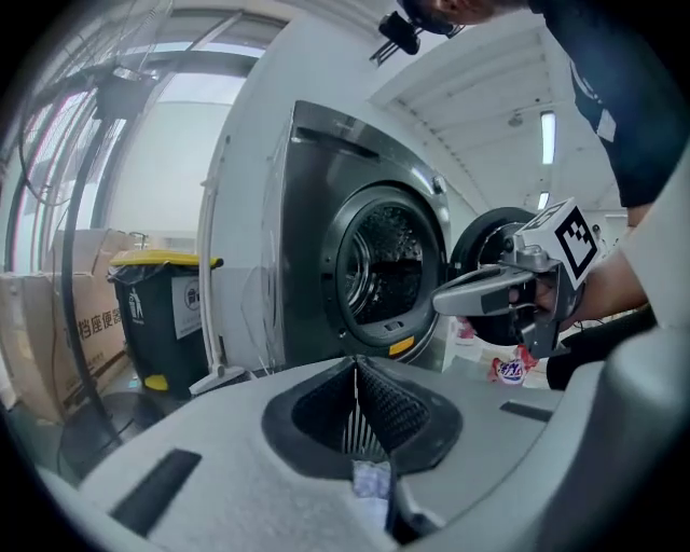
what's the real distance point (x=303, y=319) to point (x=306, y=340)
Give it in mm. Return JSON. Answer: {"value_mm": 39}
Tell me how far into the scene point (x=437, y=300) sits, measured from the camera. Give it in mm. Return JSON. Answer: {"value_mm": 157}
Depth estimate for point (x=297, y=342), please. Give it in mm. Return JSON. Answer: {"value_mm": 256}
500 millimetres — is point (x=306, y=340) closer than that to the camera? Return JSON. Answer: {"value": true}
please estimate depth for point (x=319, y=277)
Give it in mm. Return JSON. Answer: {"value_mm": 271}
For the log: distance between point (x=437, y=300) and point (x=319, y=277)? Give it in mm. Return JSON. Answer: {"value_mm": 183}
What is the distance between the camera and point (x=303, y=319)? Give it in mm. Return JSON. Answer: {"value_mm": 260}
